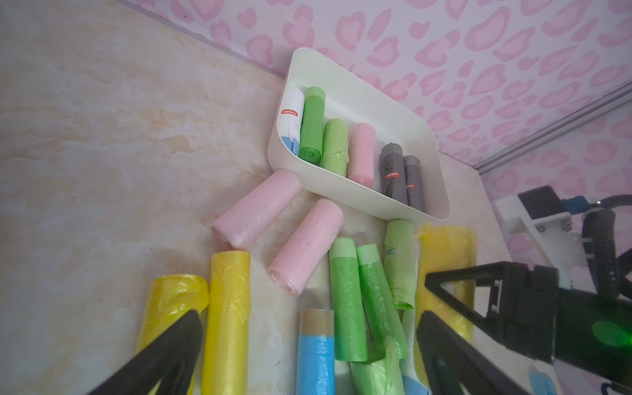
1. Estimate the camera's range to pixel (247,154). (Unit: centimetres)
About 35.6 cm.
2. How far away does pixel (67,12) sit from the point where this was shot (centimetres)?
About 31.4 cm.
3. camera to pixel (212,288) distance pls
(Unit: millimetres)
About 230 mm.
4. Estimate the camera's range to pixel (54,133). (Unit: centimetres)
About 25.2 cm.
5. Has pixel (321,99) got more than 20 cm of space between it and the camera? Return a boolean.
True
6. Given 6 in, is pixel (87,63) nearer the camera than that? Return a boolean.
False
